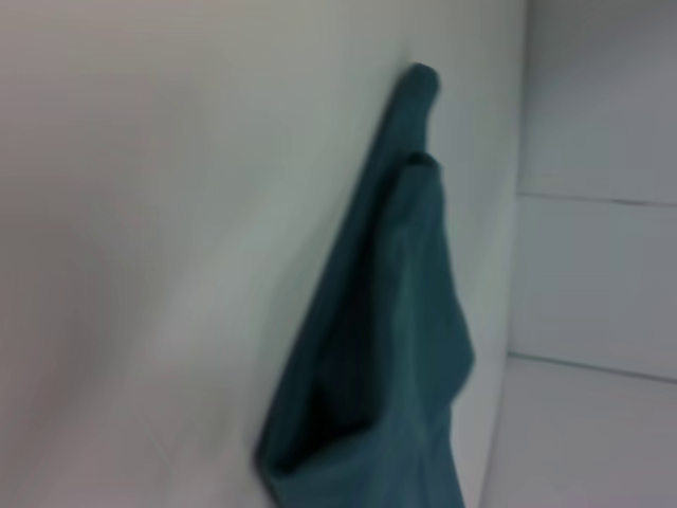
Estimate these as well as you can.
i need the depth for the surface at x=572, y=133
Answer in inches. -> 37.8 in.
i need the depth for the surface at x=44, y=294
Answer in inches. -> 4.6 in.
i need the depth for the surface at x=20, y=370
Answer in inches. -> 4.4 in.
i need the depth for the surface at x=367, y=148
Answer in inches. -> 11.1 in.
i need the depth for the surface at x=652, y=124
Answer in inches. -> 36.0 in.
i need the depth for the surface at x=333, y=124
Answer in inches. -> 9.4 in.
